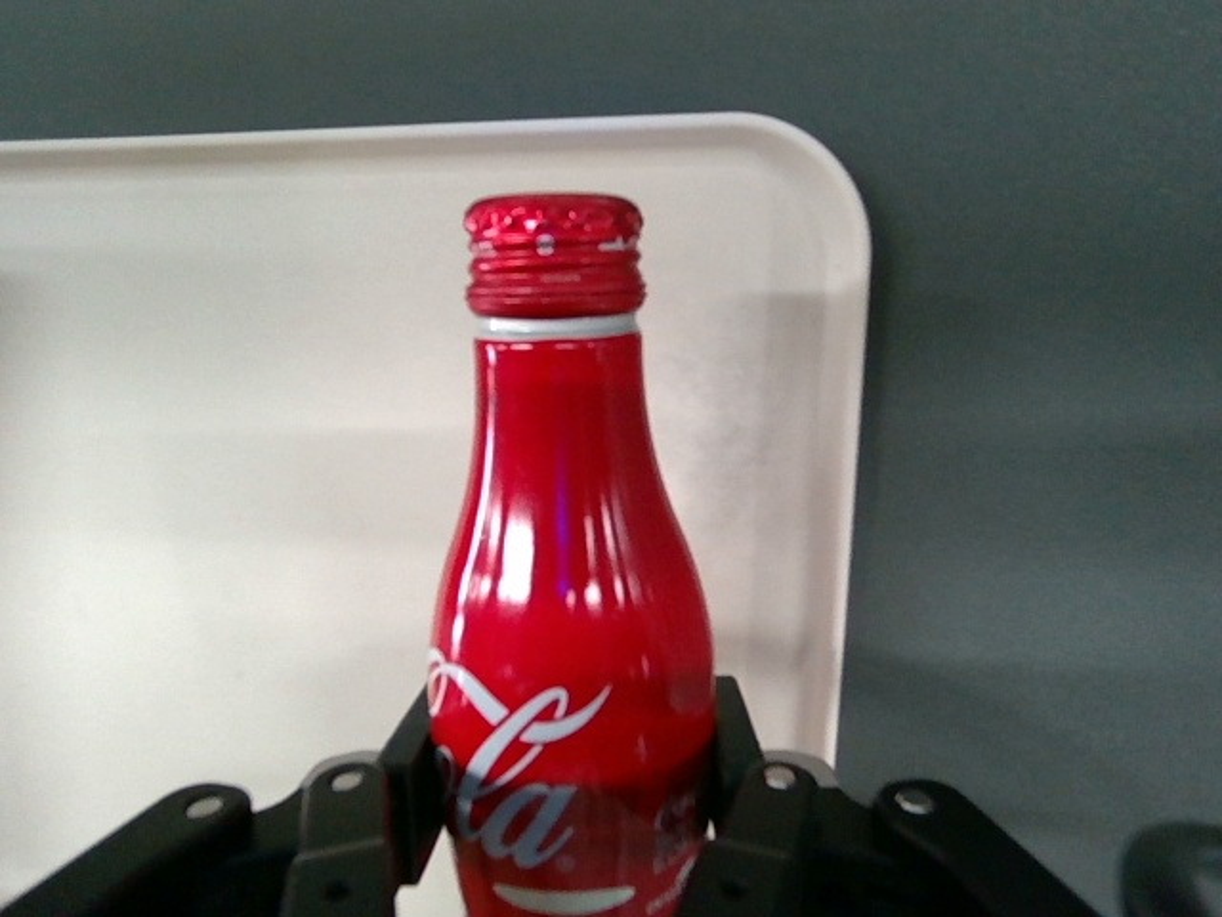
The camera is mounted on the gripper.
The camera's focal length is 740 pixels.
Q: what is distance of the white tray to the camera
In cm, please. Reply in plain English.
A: Roughly 23.4 cm.
